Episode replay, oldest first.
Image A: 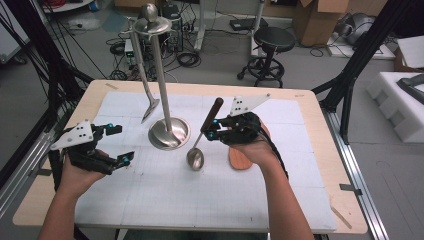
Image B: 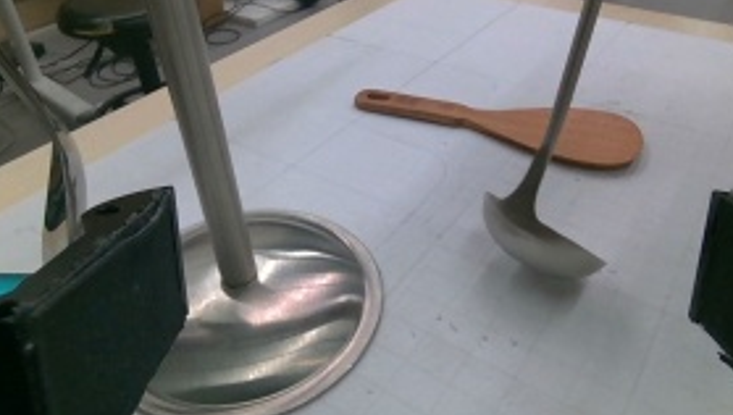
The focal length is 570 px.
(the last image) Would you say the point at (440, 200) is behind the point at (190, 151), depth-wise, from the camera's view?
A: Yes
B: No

A

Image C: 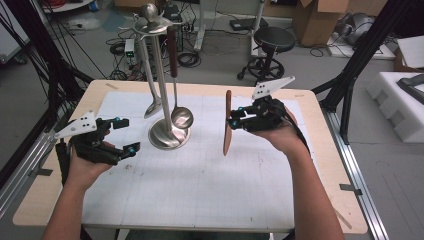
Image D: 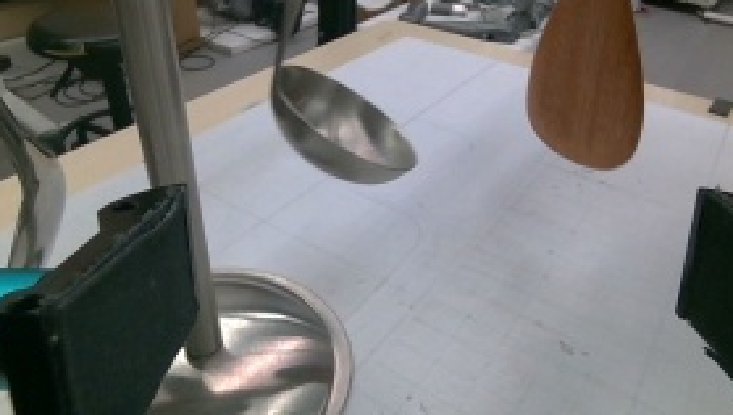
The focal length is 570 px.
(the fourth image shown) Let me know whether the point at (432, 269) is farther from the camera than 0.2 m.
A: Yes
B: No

A

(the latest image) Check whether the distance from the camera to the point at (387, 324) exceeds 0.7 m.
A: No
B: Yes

A

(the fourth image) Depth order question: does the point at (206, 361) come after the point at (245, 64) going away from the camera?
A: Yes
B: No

B

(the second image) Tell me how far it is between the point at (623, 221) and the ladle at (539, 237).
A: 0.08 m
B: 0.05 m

A

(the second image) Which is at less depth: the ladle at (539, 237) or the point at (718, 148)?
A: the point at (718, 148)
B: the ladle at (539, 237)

B

